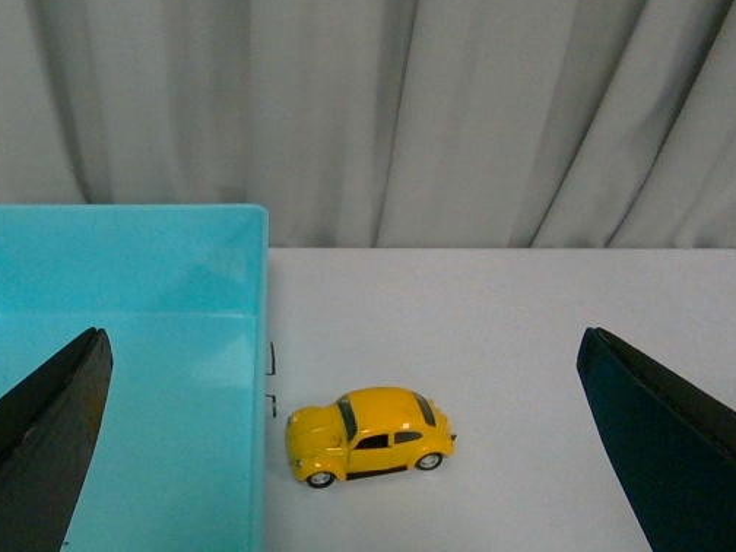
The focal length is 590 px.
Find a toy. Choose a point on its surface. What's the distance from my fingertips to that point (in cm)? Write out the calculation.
Where the fingertips would meet: pixel (333, 332), depth ~ 10.2 cm
Toy: pixel (381, 428), depth ~ 34.5 cm
Forward = object depth - fingertip depth = 34.5 - 10.2 = 24.3 cm
Right of the fingertips ~ 5.0 cm
Down from the fingertips ~ 10.9 cm
Total distance = sqrt(forward**2 + right**2 + down**2) = sqrt(24.3**2 + 5.0**2 + 10.9**2) = 27.1 cm
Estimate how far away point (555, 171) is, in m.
0.529
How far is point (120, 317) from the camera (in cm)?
47.7
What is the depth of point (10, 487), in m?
0.070
